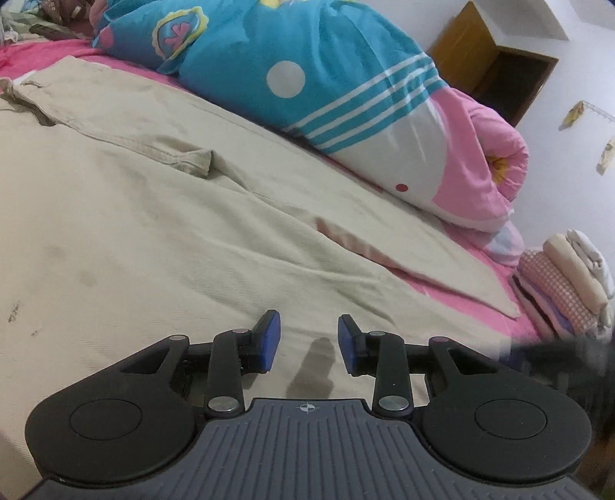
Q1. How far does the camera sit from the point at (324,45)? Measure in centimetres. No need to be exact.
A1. 35cm

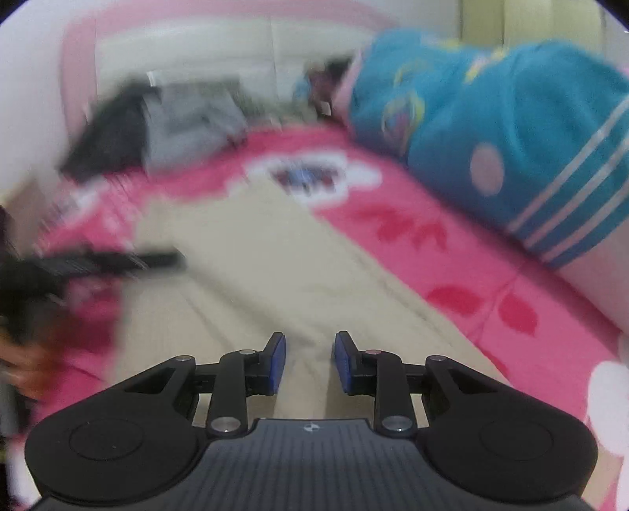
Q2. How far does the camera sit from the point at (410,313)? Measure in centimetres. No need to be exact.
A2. 20cm

